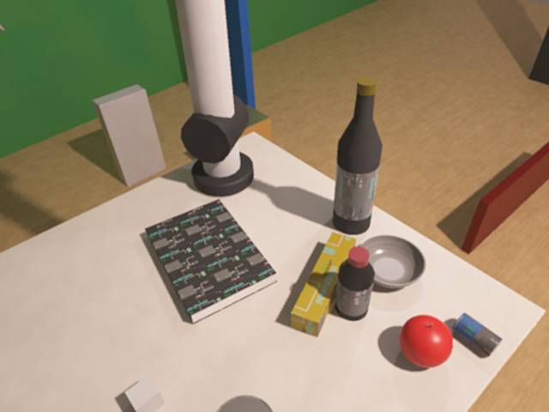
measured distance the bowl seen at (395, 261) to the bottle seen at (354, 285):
0.177 m.
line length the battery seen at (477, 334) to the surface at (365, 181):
0.293 m.
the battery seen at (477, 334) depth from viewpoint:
0.612 m.
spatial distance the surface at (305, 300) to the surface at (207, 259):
0.202 m.
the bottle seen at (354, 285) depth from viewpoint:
0.610 m.
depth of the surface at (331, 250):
0.733 m.
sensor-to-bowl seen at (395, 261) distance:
0.755 m.
